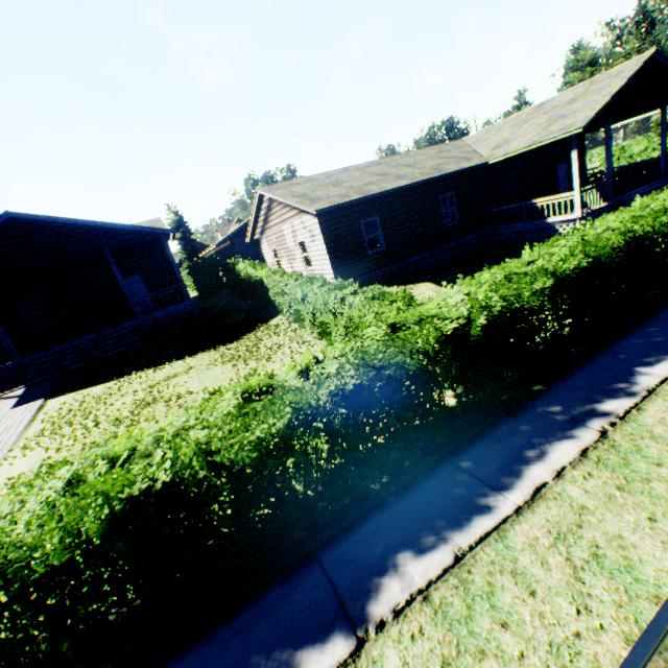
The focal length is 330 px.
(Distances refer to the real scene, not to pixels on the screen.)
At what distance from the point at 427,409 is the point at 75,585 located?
442cm

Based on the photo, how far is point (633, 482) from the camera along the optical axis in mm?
3756

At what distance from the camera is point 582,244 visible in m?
6.89

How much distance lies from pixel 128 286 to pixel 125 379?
10330 millimetres

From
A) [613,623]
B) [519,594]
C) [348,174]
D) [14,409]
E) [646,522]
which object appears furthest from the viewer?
[348,174]

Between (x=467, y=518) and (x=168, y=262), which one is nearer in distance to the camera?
(x=467, y=518)

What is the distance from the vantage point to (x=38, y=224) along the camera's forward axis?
14.1 m

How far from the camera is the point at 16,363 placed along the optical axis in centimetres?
1442

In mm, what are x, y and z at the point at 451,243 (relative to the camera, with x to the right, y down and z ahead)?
(6361, -4891, 18094)

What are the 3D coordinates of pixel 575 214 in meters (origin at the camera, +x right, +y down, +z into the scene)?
(10.77, -5.33, 14.89)

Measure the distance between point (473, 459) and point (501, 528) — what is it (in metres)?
1.12

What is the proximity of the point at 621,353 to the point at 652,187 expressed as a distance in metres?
16.6

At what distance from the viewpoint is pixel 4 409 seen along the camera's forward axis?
12.0 meters

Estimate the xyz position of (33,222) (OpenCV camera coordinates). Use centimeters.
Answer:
(-1266, -469, 1409)

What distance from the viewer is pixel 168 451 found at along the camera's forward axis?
3609 mm

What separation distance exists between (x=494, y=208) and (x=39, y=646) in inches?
887

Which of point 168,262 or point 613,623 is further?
point 168,262

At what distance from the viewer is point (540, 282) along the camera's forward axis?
5805 mm

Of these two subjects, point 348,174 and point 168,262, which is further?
point 168,262

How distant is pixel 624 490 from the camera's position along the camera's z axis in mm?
3707

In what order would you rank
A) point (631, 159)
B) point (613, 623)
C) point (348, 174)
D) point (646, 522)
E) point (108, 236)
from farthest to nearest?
point (631, 159), point (348, 174), point (108, 236), point (646, 522), point (613, 623)

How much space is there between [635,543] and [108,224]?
1863 cm

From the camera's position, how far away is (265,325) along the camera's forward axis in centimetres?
1422
